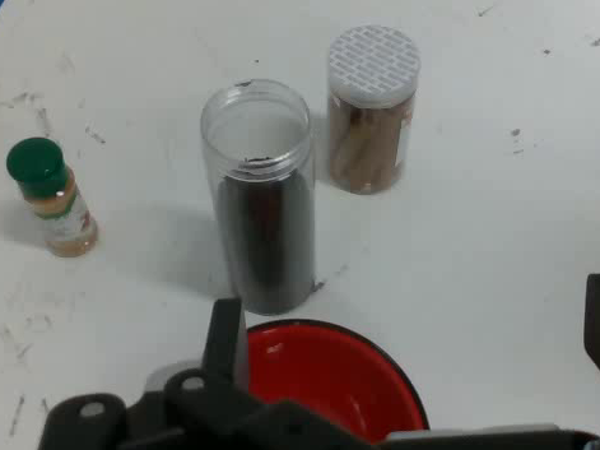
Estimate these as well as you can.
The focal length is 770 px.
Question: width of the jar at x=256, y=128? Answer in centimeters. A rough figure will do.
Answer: 6 cm

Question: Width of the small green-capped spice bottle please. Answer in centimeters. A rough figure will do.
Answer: 3 cm

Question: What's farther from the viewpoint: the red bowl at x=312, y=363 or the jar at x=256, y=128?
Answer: the red bowl

